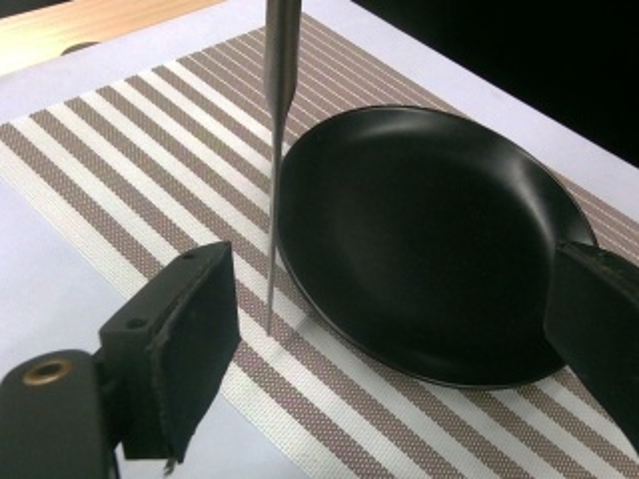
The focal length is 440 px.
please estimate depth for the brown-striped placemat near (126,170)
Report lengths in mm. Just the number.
280

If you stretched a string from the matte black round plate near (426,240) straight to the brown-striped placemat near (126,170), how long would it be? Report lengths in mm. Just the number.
194

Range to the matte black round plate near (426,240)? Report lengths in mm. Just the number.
276

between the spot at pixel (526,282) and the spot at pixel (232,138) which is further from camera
spot at pixel (232,138)

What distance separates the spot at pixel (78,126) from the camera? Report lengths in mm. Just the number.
295

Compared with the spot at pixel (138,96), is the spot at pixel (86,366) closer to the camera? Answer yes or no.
Yes.

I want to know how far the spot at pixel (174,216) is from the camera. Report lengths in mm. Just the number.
265

